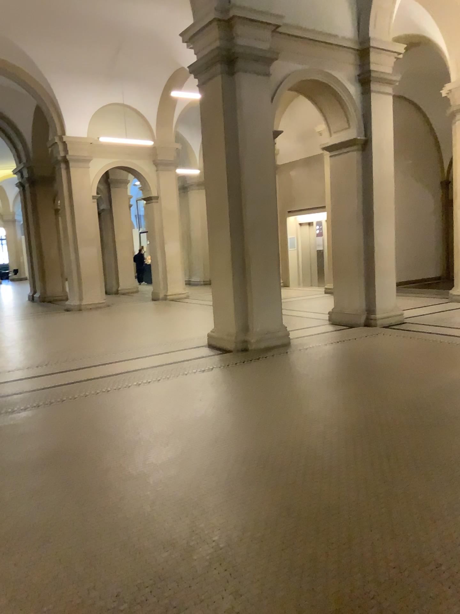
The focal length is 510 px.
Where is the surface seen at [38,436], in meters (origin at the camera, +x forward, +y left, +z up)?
(4.35, 1.63, -1.16)

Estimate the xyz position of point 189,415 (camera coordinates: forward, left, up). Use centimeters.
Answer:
(464, 36, -104)

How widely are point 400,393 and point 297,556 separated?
2594 millimetres

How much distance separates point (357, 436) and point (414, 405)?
83 cm

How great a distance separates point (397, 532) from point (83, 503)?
1.85 m

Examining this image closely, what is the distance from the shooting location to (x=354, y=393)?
15.9 feet

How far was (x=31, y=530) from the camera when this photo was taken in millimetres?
2875

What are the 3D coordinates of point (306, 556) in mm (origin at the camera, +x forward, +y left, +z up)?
(2500, -382, -1258)

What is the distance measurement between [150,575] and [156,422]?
2.12 metres

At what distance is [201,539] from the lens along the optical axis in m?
2.69

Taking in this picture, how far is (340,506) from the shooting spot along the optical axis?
294 centimetres

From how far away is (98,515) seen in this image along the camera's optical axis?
2.99m

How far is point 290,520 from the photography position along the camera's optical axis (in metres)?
2.82

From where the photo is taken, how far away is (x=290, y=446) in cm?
381

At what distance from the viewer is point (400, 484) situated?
124 inches

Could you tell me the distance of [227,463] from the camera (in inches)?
141
